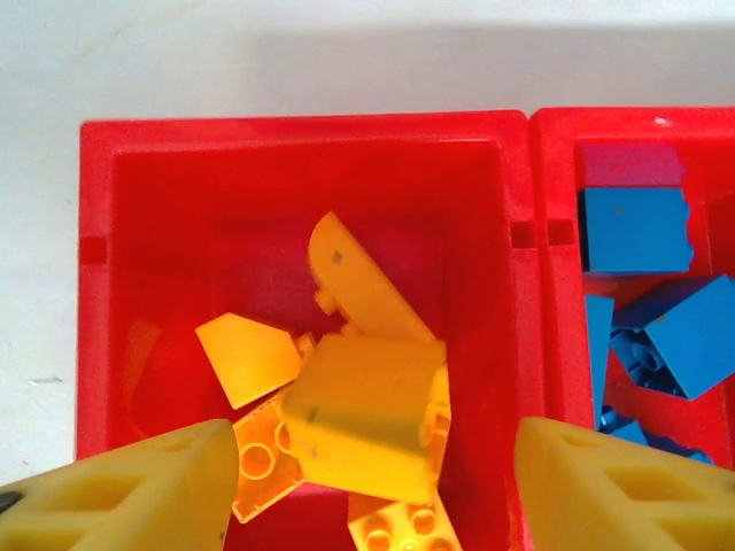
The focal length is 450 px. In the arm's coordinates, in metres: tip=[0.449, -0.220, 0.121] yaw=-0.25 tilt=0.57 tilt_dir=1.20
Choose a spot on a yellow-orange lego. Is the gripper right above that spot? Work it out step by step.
Yellow-orange lego: at (381, 525)
Where the gripper would land: (364, 405)
Error right in the picture ≈ 0.007 m
Error up in the picture ≈ -0.043 m
Picture right, in the arm's axes = (cos(yaw), sin(yaw)) = (cos(-0.25), sin(-0.25)) = (0.969, -0.247)
Picture up, in the arm's axes = (-sin(yaw), cos(yaw)) = (0.247, 0.969)
Move = error right * picture right + error up * picture up = 0.007 * (0.969, -0.247) + (-0.043) * (0.247, 0.969) = (-0.004, -0.043) m
New position = tip + move = (0.449, -0.220) + (-0.004, -0.043) = (0.445, -0.263) m
Length of the move = sqrt((-0.004)^2 + (-0.043)^2) = 0.043 m
Lined up (within 0.02 m)? 0.043 >= 0.02, so no
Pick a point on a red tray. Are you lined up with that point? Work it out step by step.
Red tray: at (200, 215)
Where the gripper would land: (364, 405)
Error right in the picture ≈ -0.060 m
Error up in the picture ≈ 0.066 m
Picture right, in the arm's axes = (cos(yaw), sin(yaw)) = (cos(-0.25), sin(-0.25)) = (0.969, -0.247)
Picture up, in the arm's axes = (-sin(yaw), cos(yaw)) = (0.247, 0.969)
Move = error right * picture right + error up * picture up = -0.060 * (0.969, -0.247) + 0.066 * (0.247, 0.969) = (-0.042, 0.079) m
New position = tip + move = (0.449, -0.220) + (-0.042, 0.079) = (0.407, -0.141) m
Length of the move = sqrt((-0.042)^2 + 0.079^2) = 0.089 m
Lined up (within 0.02 m)? 0.089 >= 0.02, so no
